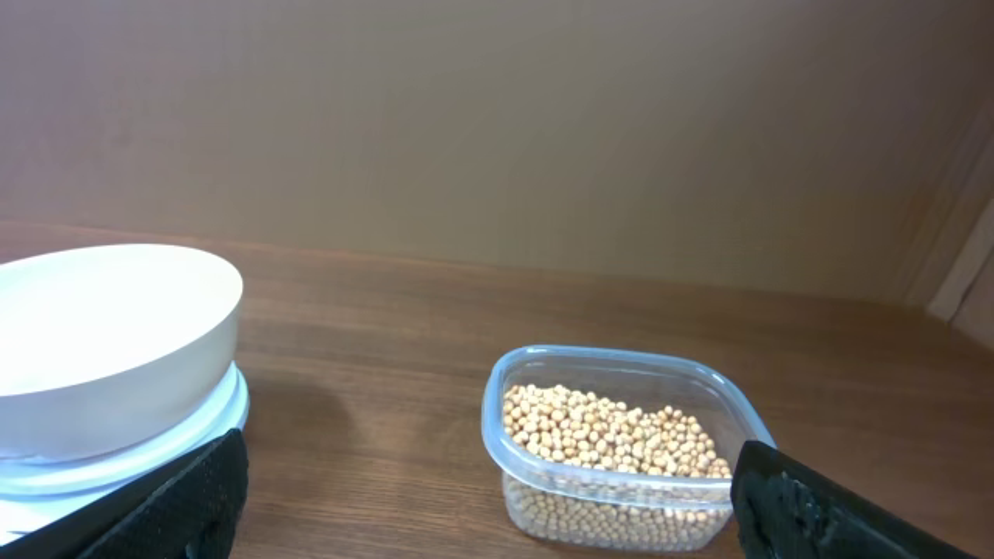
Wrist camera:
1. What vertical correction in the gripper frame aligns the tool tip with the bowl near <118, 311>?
down 98 millimetres
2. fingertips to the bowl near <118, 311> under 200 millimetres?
no
